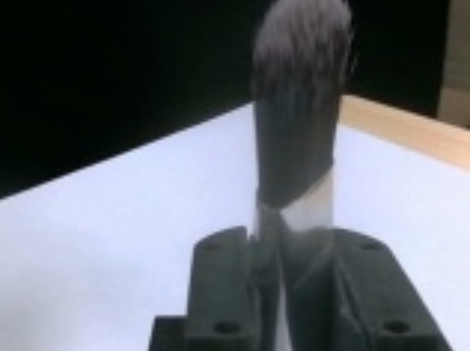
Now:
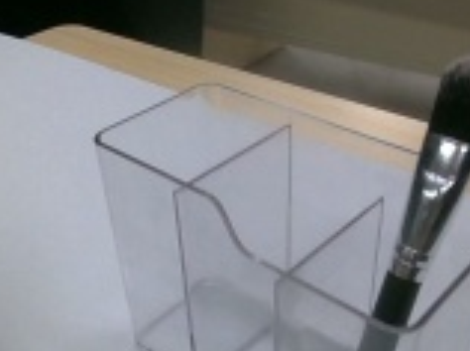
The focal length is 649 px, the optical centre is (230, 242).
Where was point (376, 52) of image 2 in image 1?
out of view
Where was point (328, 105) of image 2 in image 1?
out of view
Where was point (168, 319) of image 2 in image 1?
out of view
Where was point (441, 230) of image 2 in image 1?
out of view
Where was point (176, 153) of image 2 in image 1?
out of view
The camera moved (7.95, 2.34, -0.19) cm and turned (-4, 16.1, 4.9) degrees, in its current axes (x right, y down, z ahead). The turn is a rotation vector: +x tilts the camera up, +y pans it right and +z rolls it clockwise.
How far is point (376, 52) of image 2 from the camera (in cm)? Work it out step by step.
Match in image 1: out of view, so can't triangulate
Depth ≈ 154.6 cm
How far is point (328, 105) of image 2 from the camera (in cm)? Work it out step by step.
Match in image 1: out of view, so can't triangulate
Depth ≈ 51.1 cm
